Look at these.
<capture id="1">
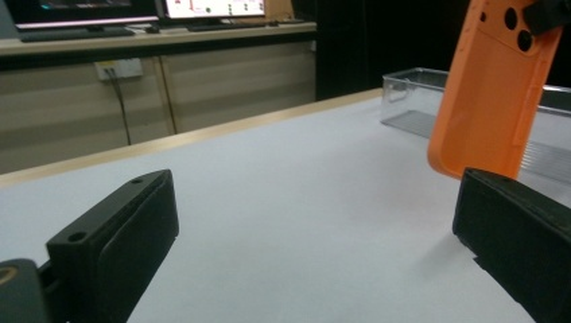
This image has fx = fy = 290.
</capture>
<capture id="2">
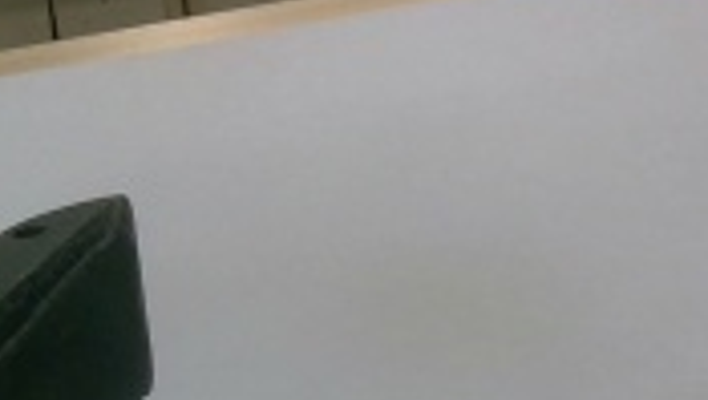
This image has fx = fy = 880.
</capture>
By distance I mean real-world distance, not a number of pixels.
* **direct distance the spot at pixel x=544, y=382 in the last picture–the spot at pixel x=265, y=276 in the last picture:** 9 cm.
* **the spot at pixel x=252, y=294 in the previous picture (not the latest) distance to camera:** 20 cm.
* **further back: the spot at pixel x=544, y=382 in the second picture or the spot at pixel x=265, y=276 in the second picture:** The spot at pixel x=265, y=276 in the second picture.
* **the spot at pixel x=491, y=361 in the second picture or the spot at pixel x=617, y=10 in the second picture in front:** The spot at pixel x=491, y=361 in the second picture.
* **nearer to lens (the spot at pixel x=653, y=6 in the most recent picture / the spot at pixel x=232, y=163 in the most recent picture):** The spot at pixel x=232, y=163 in the most recent picture.
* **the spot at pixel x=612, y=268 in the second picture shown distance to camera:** 26 cm.
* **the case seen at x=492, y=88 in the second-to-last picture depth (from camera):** 21 cm.
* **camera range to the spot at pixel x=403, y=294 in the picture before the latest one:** 19 cm.
